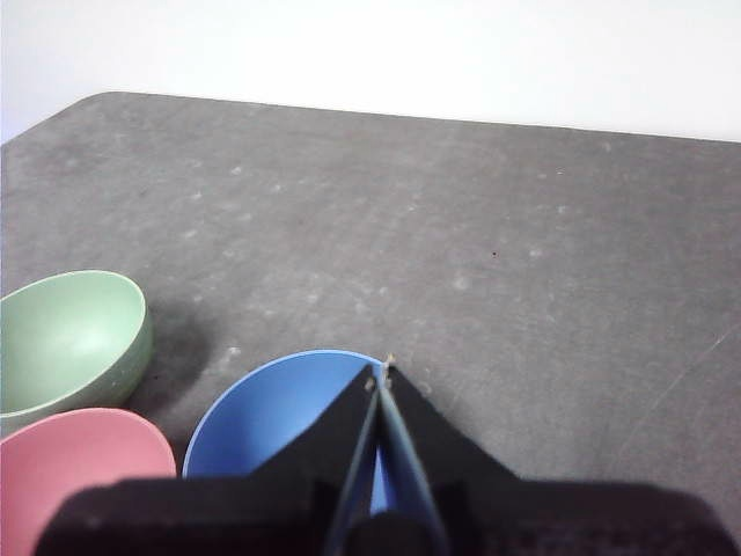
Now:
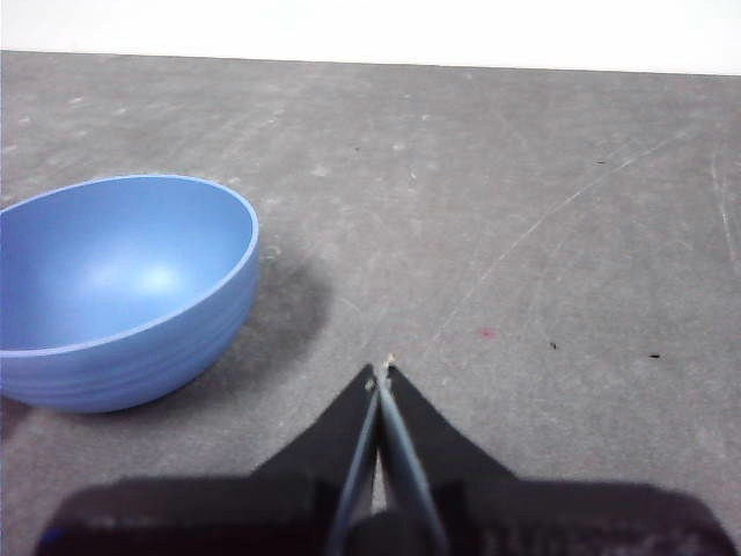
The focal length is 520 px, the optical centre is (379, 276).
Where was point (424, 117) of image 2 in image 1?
[561, 210]
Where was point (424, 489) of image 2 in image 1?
on the gripper
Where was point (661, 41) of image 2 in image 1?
out of view
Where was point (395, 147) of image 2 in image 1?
[532, 254]
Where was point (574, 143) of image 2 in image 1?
[721, 260]
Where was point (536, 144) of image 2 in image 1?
[680, 259]
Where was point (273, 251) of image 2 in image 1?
[425, 388]
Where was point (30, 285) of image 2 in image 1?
[245, 440]
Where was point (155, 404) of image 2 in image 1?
out of view
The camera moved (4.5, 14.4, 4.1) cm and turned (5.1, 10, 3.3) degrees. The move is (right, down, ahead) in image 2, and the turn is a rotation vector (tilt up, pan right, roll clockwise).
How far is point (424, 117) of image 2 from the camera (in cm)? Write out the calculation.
Same point in image 1: (561, 210)
Lens distortion: small
With the camera's turn undone = (561, 210) rotated by (-5.1, -10, -3.3) degrees = (461, 251)
Disparity in y = 251 − 117 = 134 px
Pixels from centre = 251 − 276 = -25 px
Depth = (focal length × move down − pixels from centre × move ahead) / disparity = (520 × 14.4 − (-25) × 4.1) / 134 = (7488 − (-102.5)) / 134 = 7590.5 / 134 = 56.6 cm
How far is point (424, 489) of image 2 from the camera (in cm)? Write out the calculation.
Same point in image 1: it moves with the camera, so can't triangulate
Depth ≈ 7.7 cm
